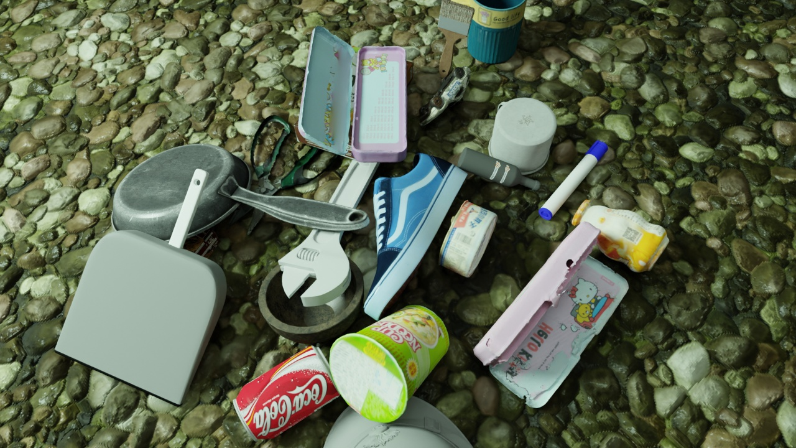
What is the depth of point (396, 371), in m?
0.56
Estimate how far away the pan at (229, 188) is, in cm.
72.2
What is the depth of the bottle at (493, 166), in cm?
75.8
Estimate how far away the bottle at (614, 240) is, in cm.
70.0
